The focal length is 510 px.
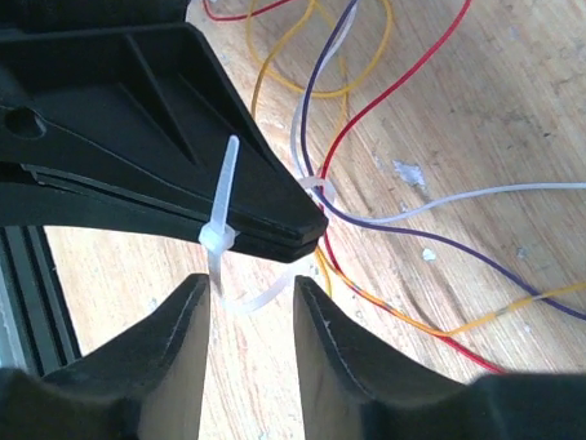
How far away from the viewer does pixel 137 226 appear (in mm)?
140

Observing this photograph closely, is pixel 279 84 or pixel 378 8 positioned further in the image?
pixel 279 84

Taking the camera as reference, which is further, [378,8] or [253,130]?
[378,8]

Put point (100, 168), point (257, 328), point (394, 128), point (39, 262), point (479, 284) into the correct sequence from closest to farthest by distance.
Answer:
point (100, 168), point (479, 284), point (394, 128), point (257, 328), point (39, 262)

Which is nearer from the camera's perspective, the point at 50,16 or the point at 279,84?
the point at 50,16

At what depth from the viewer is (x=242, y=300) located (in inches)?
10.39

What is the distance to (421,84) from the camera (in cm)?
22.0

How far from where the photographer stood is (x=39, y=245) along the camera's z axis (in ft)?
1.210

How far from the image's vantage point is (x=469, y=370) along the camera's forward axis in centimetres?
20.0

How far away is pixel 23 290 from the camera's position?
0.376 metres

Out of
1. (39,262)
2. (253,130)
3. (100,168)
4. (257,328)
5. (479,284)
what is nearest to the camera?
(100,168)

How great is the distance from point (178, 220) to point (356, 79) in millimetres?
132

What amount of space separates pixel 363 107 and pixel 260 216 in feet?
0.391

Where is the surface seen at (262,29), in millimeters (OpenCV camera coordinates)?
(-16, -101, 269)

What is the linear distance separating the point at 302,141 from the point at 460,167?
7.6cm

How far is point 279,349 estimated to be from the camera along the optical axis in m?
0.249

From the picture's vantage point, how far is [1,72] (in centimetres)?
12.1

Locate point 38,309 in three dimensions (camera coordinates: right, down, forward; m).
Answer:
(-0.189, 0.066, 0.363)

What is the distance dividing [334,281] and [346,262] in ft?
0.035

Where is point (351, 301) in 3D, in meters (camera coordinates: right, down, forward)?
(0.026, 0.037, 0.230)

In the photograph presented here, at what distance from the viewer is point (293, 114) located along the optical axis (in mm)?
254

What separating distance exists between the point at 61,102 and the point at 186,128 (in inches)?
1.35

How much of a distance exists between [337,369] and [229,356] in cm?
19.7
